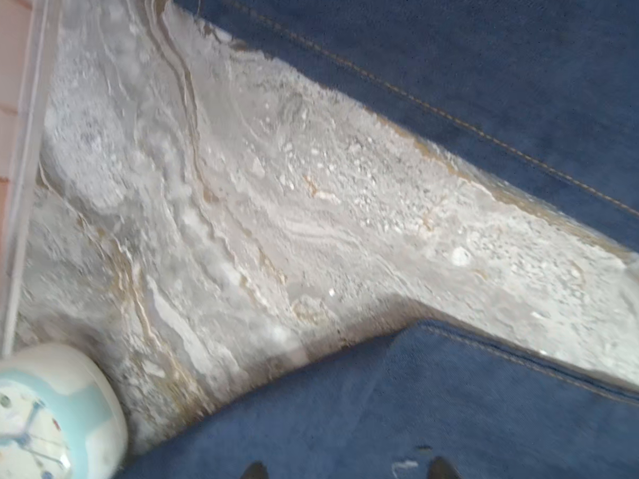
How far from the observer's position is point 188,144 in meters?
0.224

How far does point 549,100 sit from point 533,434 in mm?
175

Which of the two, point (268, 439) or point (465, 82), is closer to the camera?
point (465, 82)

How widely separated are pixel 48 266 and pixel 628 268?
352mm

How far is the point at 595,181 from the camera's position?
0.584 feet

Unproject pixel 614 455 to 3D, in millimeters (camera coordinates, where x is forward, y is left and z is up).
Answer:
(184, -172, -118)

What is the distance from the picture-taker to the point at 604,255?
182 mm

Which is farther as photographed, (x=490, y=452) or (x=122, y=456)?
(x=122, y=456)

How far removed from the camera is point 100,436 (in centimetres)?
21.7

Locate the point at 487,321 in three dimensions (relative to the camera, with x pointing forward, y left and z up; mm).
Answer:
(196, -98, -45)

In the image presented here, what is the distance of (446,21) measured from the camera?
19.0 cm

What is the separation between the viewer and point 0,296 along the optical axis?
31.8cm

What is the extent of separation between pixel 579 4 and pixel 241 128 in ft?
0.605

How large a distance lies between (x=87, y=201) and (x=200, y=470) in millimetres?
173

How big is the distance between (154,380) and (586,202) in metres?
0.278

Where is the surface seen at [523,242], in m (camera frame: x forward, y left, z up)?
(0.189, -0.114, -0.002)

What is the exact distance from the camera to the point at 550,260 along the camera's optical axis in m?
0.187

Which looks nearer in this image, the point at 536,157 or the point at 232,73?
the point at 536,157

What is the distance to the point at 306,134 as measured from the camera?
0.210m

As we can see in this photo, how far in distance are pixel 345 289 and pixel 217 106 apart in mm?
124

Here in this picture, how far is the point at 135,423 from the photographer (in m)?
0.244
